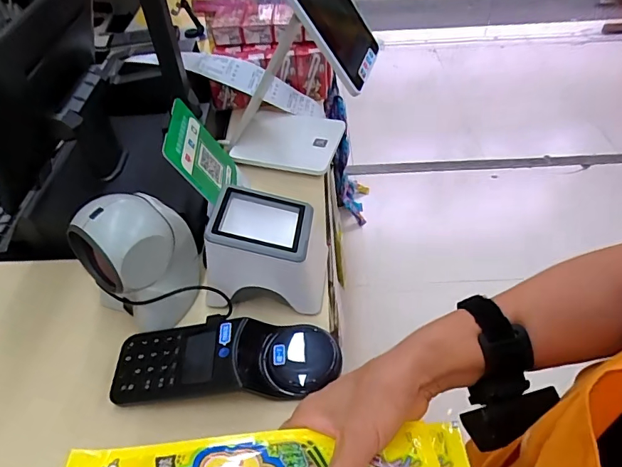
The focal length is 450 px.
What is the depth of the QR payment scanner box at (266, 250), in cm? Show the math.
Opposite edges: (232, 185), (232, 299)
Actual size ≈ 12.5 cm
Size in the image = 299 - 185 = 114 px
Depth = focal length × actual size / size in the image = 450 × 12.5 / 114 = 49.3 cm
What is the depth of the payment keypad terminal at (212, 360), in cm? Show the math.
Opposite edges: (117, 362), (341, 354)
Actual size ≈ 22.6 cm
Size in the image = √((341 - 117)² + (362 - 354)²) = 224 px
Depth = focal length × actual size / size in the image = 450 × 22.6 / 224 = 45.4 cm
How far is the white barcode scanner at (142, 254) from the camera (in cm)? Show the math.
Opposite edges: (86, 204), (186, 313)
Actual size ≈ 15.3 cm
Size in the image = √((186 - 86)² + (313 - 204)²) = 148 px
Depth = focal length × actual size / size in the image = 450 × 15.3 / 148 = 46.5 cm
